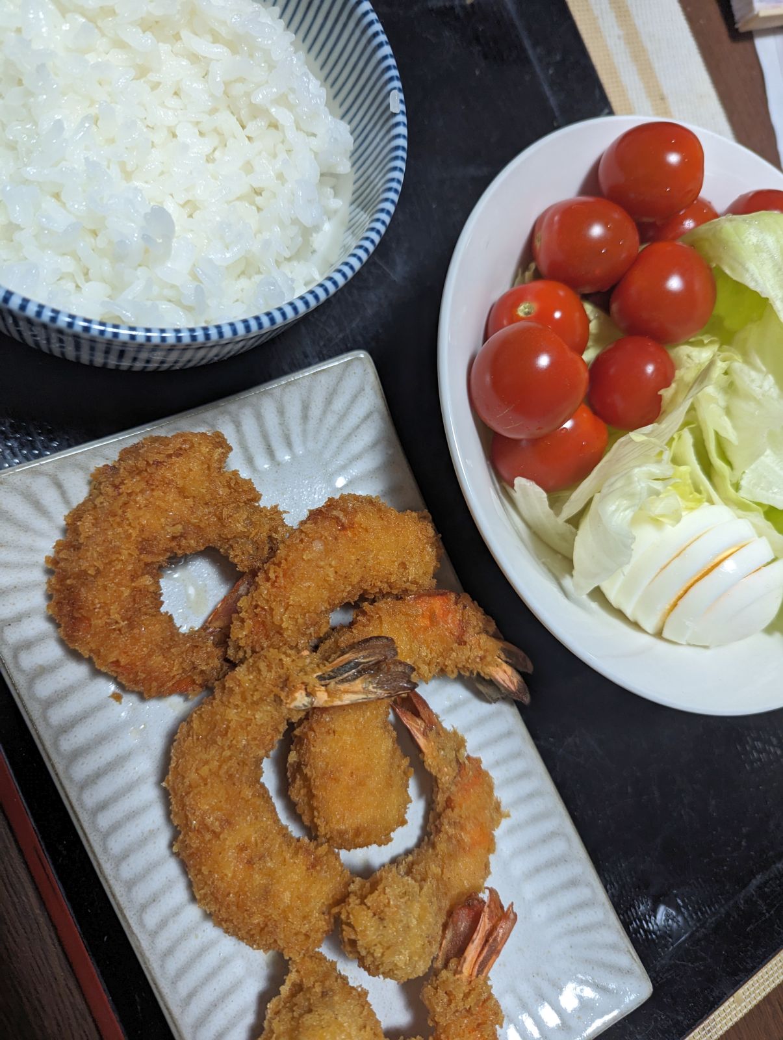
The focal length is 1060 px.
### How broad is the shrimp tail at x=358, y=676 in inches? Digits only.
0.5

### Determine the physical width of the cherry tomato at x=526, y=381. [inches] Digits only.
1.1

